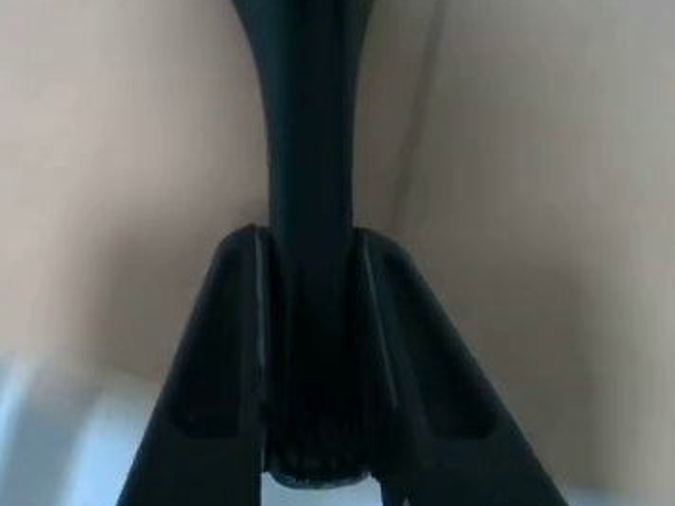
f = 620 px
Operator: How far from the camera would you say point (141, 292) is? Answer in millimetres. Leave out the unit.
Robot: 153
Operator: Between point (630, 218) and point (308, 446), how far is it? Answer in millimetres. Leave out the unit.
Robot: 110
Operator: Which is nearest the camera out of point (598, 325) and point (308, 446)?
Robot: point (308, 446)
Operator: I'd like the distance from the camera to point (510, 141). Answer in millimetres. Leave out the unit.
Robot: 172
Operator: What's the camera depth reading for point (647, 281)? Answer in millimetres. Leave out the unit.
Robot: 168
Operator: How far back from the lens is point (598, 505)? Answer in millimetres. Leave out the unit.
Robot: 160
